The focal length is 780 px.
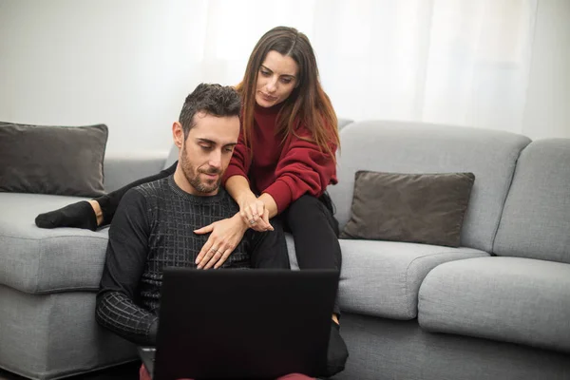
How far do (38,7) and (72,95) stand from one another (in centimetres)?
50

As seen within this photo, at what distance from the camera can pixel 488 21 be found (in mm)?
3424

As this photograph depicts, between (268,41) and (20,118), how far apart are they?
7.56 feet

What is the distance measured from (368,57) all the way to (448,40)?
15.9 inches

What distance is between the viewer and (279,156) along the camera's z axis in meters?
2.45

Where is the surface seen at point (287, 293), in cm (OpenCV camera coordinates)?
(0, 18, 138)

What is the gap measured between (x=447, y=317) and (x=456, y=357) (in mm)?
139

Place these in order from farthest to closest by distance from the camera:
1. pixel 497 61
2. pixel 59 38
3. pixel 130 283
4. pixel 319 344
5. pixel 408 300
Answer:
pixel 59 38, pixel 497 61, pixel 408 300, pixel 130 283, pixel 319 344

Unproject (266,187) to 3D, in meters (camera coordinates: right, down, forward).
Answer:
(-0.06, -0.01, 2.46)

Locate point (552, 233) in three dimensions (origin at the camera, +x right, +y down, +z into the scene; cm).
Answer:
(88, 14, 255)

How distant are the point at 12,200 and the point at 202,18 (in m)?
1.98

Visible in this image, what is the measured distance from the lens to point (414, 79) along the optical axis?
3604 millimetres

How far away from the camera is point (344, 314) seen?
7.73 feet

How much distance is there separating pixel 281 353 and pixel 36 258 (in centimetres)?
87

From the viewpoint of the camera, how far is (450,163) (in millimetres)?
2834

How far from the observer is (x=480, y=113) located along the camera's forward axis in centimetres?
346

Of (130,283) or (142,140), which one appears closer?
(130,283)

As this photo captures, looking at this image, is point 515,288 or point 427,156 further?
point 427,156

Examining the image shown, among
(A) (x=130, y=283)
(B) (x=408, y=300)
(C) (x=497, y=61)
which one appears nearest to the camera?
(A) (x=130, y=283)

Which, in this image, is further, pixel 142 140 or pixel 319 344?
pixel 142 140

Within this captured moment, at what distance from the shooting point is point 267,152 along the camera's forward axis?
2436 mm

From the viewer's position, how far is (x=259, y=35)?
160 inches

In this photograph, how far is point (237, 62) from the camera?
4.12 m
